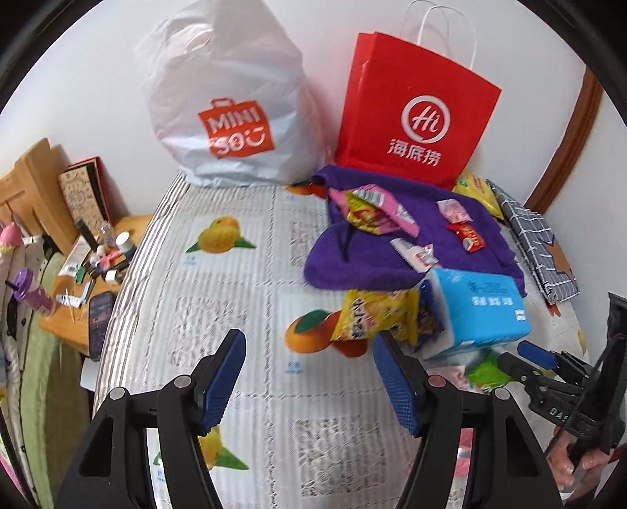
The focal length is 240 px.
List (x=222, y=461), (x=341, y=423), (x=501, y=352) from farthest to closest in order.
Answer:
(x=501, y=352) > (x=341, y=423) > (x=222, y=461)

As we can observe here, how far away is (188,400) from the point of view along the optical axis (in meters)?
0.065

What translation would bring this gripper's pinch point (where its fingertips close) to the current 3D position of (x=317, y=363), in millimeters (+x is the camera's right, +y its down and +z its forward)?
(8, 53, 86)

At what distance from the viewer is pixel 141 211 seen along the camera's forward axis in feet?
1.764

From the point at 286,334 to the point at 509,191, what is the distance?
2.473 ft

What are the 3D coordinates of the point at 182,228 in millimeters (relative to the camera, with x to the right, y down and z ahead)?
(-173, -60, 294)

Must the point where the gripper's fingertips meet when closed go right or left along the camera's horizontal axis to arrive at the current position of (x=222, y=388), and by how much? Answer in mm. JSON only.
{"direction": "left", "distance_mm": 33}

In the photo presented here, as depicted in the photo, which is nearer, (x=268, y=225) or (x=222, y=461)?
(x=222, y=461)

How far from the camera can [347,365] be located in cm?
22.0

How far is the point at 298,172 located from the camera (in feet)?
1.155

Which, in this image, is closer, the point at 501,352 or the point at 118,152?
the point at 501,352

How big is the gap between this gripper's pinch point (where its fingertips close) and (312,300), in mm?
127

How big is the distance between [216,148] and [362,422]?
373 mm

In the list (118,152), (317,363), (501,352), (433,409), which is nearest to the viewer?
(433,409)

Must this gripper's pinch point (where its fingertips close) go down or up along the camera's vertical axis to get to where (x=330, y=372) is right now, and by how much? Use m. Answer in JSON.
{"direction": "down", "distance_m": 0.061}

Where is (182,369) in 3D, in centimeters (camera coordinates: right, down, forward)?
(-12.0, 9.2, 19.1)

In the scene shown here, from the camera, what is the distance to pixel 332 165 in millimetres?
361

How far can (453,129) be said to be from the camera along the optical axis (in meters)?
0.293

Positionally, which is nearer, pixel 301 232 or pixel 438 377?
pixel 438 377

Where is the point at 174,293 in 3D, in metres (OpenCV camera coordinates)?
(-0.149, 0.023, 0.237)

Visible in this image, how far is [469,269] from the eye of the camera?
317mm

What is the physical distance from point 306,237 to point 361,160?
178mm

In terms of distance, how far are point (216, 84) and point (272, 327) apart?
281 mm

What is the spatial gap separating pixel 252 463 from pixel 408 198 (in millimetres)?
444

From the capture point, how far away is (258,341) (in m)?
0.222

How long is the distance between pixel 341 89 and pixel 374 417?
1.634ft

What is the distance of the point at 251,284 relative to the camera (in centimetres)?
25.8
